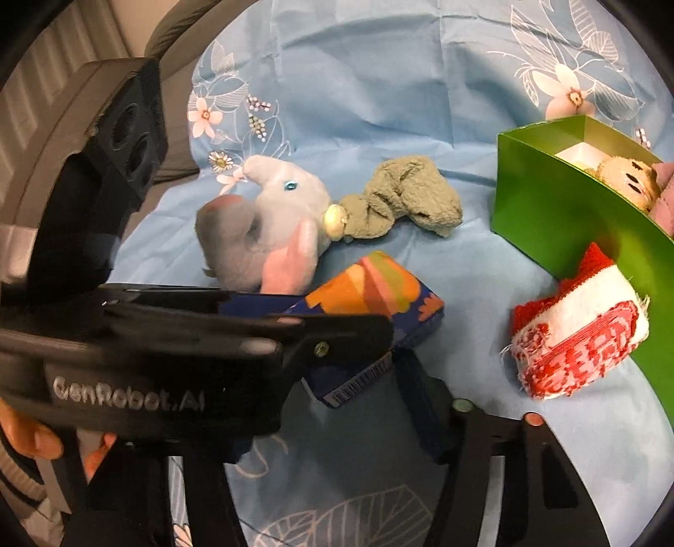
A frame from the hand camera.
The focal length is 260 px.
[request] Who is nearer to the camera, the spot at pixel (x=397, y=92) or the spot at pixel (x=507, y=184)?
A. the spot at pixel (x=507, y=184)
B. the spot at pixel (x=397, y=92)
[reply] A.
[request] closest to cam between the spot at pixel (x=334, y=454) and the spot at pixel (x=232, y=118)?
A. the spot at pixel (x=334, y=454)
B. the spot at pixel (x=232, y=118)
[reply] A.
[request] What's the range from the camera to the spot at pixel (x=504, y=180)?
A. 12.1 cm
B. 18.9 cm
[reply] A.
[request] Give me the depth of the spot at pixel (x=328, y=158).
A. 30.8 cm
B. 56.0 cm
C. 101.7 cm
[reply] A.
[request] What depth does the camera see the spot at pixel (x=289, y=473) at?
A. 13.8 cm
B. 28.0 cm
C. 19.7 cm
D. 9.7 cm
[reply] D.
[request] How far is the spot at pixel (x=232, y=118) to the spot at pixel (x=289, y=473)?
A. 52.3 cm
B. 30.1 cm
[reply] A.
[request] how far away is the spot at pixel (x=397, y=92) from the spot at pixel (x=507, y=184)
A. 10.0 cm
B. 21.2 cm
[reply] B.
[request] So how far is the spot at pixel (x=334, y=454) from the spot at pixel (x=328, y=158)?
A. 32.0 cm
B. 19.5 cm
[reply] A.
